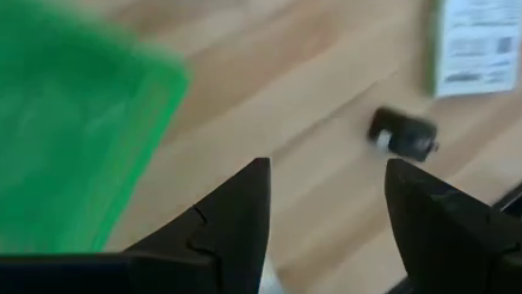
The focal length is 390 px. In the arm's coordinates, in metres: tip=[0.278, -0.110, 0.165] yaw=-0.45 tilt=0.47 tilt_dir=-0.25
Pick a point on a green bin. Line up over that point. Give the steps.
Green bin: pixel (17, 116)
Going straight down, the gripper lands at: (199, 80)
Offset right in the picture: about -0.103 m
Offset up in the picture: about -0.013 m
Picture right, in the arm's axes = (cos(yaw), sin(yaw)) = (cos(-0.45), sin(-0.45)) = (0.900, -0.435)
Picture up, in the arm's axes = (-sin(yaw), cos(yaw)) = (0.435, 0.900)
Move = offset right * picture right + offset up * picture up = -0.103 * (0.900, -0.435) + (-0.013) * (0.435, 0.900) = (-0.098, 0.033) m
Target = tip + move = (0.278, -0.110) + (-0.098, 0.033) = (0.180, -0.077) m
Distance to move = sqrt((-0.098)^2 + 0.033^2) = 0.103 m
Lined up before moving (within 0.02 m)? 0.103 >= 0.02, so no
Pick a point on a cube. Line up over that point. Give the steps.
Cube: pixel (404, 135)
Going straight down, the gripper lands at: (199, 80)
Offset right in the picture: about 0.134 m
Offset up in the picture: about -0.044 m
Picture right, in the arm's axes = (cos(yaw), sin(yaw)) = (cos(-0.45), sin(-0.45)) = (0.900, -0.435)
Picture up, in the arm's axes = (-sin(yaw), cos(yaw)) = (0.435, 0.900)
Move = offset right * picture right + offset up * picture up = 0.134 * (0.900, -0.435) + (-0.044) * (0.435, 0.900) = (0.101, -0.098) m
Target = tip + move = (0.278, -0.110) + (0.101, -0.098) = (0.379, -0.208) m
Distance to move = sqrt(0.101^2 + (-0.098)^2) = 0.141 m
Lined up before moving (within 0.02 m)? 0.141 >= 0.02, so no
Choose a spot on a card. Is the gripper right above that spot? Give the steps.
Card: pixel (478, 18)
Going straight down, the gripper lands at: (199, 80)
Offset right in the picture: about 0.218 m
Offset up in the picture: about 0.036 m
Picture right, in the arm's axes = (cos(yaw), sin(yaw)) = (cos(-0.45), sin(-0.45)) = (0.900, -0.435)
Picture up, in the arm's axes = (-sin(yaw), cos(yaw)) = (0.435, 0.900)
Move = offset right * picture right + offset up * picture up = 0.218 * (0.900, -0.435) + 0.036 * (0.435, 0.900) = (0.212, -0.062) m
Target = tip + move = (0.278, -0.110) + (0.212, -0.062) = (0.490, -0.172) m
Distance to move = sqrt(0.212^2 + (-0.062)^2) = 0.221 m
Lined up (within 0.02 m)? 0.221 >= 0.02, so no
